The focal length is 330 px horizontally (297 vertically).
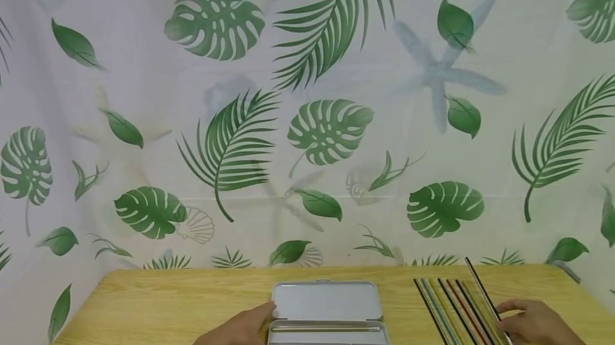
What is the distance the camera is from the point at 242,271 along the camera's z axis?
2.421 ft

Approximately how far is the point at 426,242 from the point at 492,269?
0.522 feet

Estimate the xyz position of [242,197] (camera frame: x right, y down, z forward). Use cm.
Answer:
(-13.1, 5.6, 66.0)

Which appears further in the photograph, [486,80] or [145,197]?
[145,197]

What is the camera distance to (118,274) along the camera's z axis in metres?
0.723

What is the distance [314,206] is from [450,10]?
1.353 ft

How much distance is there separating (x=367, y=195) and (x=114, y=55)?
0.515m

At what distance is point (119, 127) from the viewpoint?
1.883 ft

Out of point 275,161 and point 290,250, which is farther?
point 290,250

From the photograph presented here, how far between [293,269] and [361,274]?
0.492ft

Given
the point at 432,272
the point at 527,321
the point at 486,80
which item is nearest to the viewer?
the point at 527,321

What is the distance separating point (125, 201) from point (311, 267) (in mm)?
429

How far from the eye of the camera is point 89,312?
0.618 m

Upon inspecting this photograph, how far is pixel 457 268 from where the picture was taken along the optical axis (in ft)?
2.408

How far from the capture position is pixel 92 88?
543mm

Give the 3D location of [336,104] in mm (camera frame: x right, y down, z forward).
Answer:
(48, -126, 582)

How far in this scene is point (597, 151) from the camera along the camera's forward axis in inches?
26.25

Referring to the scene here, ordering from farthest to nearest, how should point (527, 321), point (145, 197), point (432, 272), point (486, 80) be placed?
point (432, 272) > point (145, 197) > point (486, 80) > point (527, 321)

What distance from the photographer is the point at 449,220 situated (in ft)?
2.271

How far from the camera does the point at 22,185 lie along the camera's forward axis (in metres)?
0.464

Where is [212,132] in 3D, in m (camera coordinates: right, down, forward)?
(-0.172, -0.080, 0.593)

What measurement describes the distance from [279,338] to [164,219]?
35.0 centimetres

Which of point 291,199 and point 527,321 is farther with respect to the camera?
point 291,199
